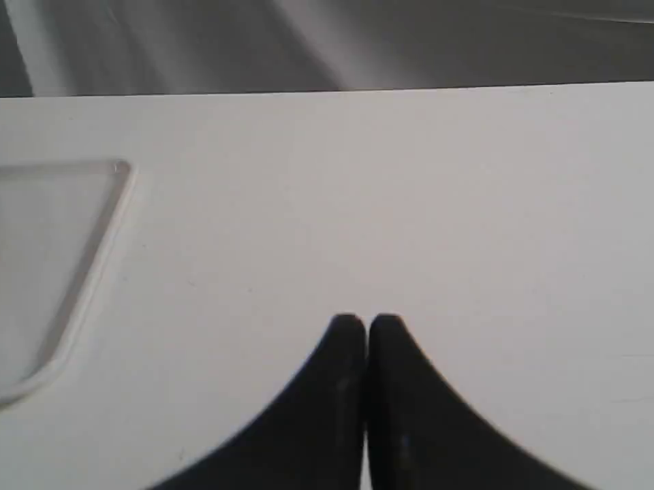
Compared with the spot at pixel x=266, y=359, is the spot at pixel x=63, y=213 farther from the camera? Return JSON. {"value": true}
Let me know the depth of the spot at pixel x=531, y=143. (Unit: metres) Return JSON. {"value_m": 0.552}
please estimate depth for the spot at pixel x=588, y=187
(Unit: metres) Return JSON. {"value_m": 0.488}
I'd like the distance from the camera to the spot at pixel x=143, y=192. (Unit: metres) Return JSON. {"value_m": 0.523}
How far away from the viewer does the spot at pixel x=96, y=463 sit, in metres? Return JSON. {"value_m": 0.322}
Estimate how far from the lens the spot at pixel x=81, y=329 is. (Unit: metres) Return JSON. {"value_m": 0.399}
